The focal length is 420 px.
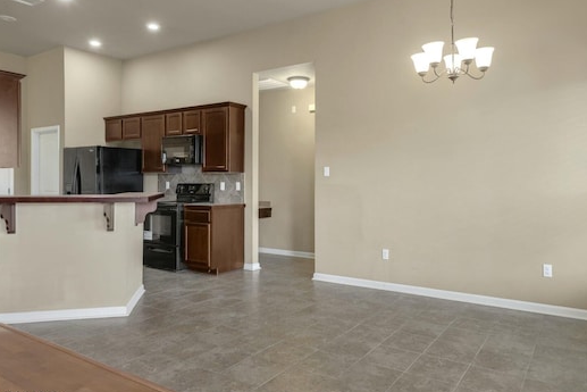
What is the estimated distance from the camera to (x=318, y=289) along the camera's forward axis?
4.72 meters

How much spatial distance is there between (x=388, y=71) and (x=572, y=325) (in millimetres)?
2979

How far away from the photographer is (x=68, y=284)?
371 centimetres

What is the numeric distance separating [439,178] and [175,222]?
11.1 ft

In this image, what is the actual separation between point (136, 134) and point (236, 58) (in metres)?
2.04

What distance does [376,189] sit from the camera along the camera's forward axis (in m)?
4.69

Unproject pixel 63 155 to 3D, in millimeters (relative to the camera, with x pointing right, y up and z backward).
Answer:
(-3498, 632, -6654)

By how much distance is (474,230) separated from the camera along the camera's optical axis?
4.07m

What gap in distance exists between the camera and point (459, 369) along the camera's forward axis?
264cm

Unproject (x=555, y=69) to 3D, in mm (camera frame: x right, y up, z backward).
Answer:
(2346, 1127, -3581)

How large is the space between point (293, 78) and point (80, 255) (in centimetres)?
356

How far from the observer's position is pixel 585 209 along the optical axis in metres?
3.51

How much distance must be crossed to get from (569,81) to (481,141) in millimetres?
889

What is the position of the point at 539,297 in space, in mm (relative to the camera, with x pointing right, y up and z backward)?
(2243, -919, -3740)

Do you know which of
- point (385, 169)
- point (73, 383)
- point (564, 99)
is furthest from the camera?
point (385, 169)

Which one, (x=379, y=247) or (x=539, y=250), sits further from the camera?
(x=379, y=247)

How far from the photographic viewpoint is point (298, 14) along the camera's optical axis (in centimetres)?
512

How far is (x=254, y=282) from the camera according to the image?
16.5 ft

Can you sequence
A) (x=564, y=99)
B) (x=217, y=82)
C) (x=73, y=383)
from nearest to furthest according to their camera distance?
(x=73, y=383), (x=564, y=99), (x=217, y=82)

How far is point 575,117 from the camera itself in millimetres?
3513

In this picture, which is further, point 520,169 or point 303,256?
point 303,256

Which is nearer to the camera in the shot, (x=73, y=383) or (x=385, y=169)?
(x=73, y=383)

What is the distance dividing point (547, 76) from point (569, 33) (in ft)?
1.30
